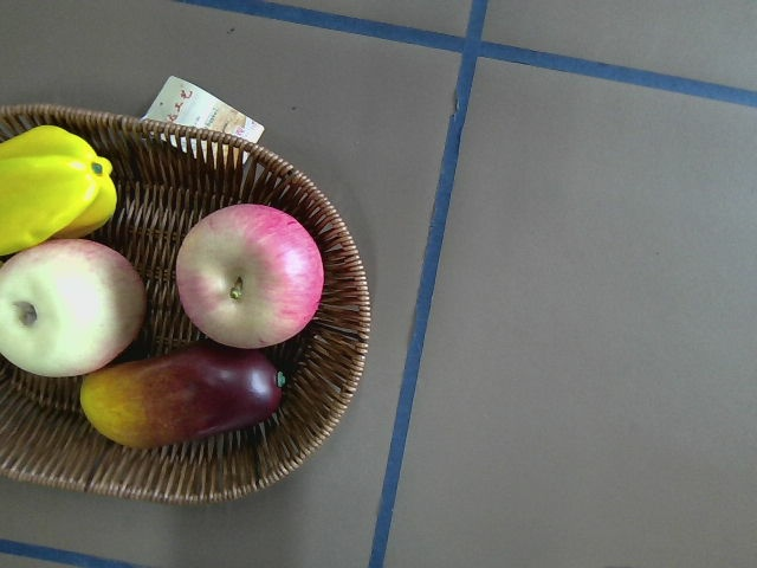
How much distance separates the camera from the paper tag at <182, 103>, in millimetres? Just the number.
357
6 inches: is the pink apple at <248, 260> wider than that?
No
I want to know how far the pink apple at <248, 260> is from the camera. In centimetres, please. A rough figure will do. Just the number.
29
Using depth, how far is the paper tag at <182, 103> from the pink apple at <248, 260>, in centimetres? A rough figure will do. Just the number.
14
